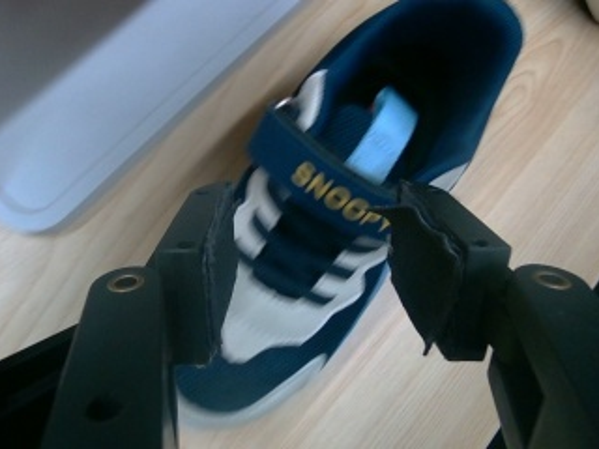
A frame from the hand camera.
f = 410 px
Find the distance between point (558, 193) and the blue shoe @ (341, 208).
7.6 inches
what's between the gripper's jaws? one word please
shoe
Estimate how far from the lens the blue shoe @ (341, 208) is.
5.7 inches
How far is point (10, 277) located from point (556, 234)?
12.2 inches
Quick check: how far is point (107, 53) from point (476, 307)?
8.6 inches
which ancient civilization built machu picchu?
the inca
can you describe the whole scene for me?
a blue and white kids' style shoe with a strap reading "snoopy" in gold letters sits on a pale wood-grain surface, with dark gripper jaws on either side of it. a light grayish-blue flat object with a rounded corner is at the upper left. the picture is a bit blurry.
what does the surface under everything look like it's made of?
light wood or wood-look laminate
